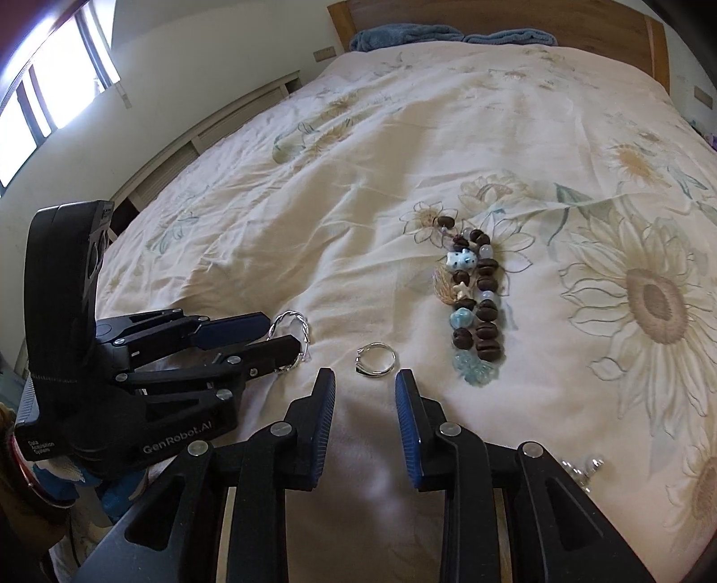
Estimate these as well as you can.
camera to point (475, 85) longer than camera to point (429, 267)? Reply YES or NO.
YES
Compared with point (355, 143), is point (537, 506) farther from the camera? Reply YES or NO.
NO
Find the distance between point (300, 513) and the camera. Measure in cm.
9.8 centimetres
